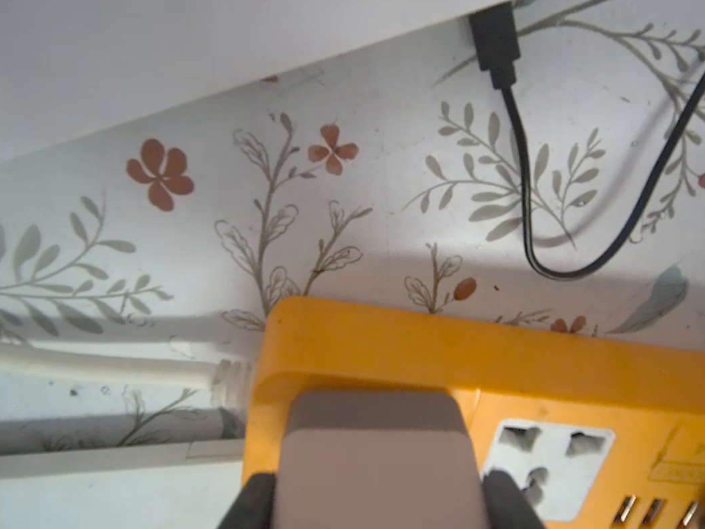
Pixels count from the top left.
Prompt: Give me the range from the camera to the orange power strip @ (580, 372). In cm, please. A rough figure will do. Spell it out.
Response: Twelve centimetres

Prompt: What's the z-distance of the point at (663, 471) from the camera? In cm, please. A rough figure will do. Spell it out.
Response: Twelve centimetres

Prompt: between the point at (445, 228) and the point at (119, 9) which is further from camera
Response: The point at (445, 228)

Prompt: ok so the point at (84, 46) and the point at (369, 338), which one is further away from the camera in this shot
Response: The point at (369, 338)

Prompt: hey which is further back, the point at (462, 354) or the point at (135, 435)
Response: The point at (135, 435)

